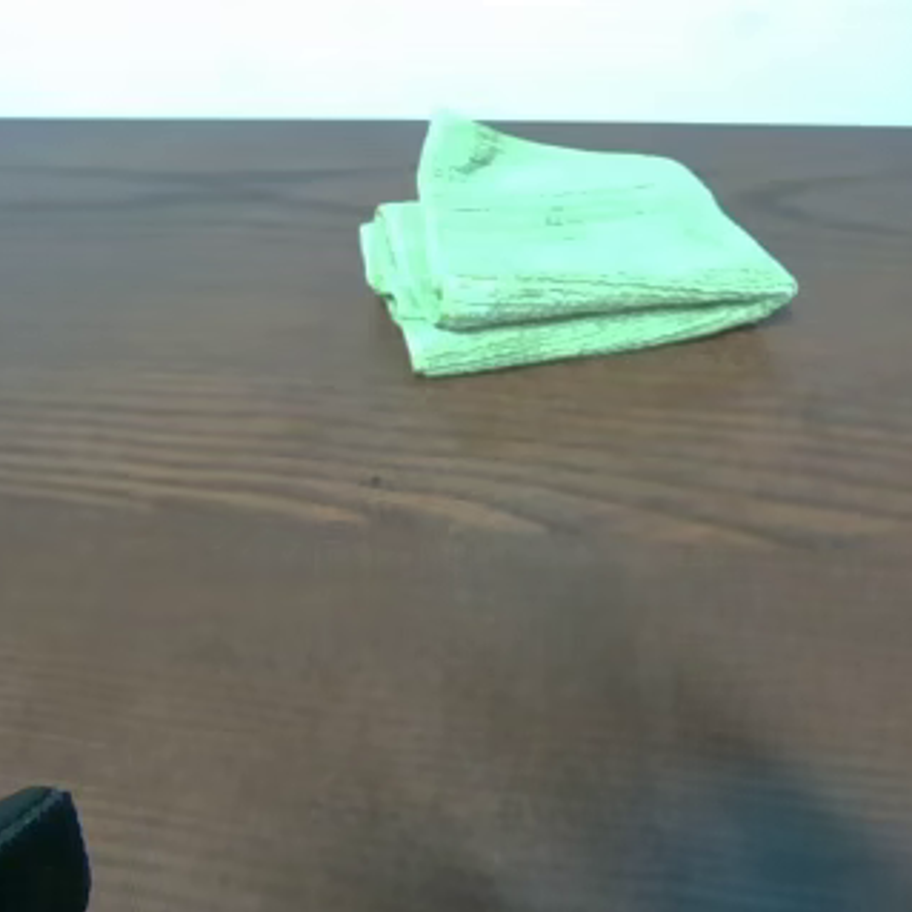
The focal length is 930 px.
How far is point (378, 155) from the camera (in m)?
0.537
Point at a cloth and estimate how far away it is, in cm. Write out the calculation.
Pixel: (567, 253)
Edges: (363, 258), (720, 207)
Span in pixels = sqrt((720 - 363)**2 + (258 - 207)**2) = 361 px
True span ~ 15.6 cm
Depth = focal length * true span / span in pixels = 930 * 15.6 / 361 = 40.2 cm
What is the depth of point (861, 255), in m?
0.435
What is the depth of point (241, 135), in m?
0.565
